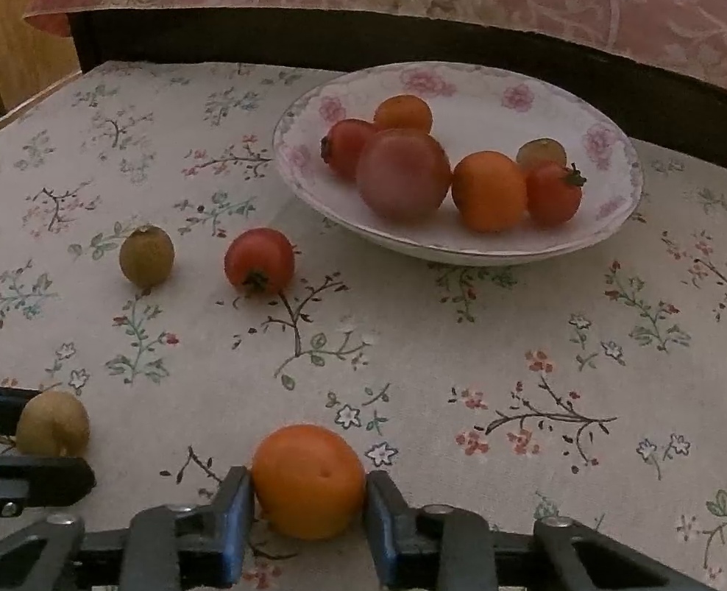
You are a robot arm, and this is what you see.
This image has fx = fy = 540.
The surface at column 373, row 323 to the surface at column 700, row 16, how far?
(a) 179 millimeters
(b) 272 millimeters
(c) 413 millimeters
b

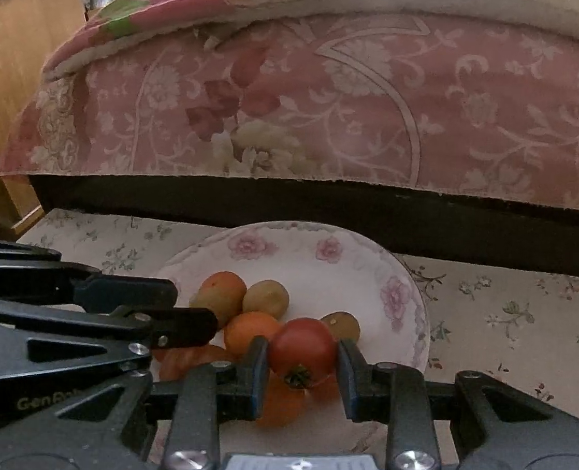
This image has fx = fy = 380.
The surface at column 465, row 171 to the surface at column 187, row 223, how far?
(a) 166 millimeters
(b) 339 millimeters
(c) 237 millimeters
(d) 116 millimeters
c

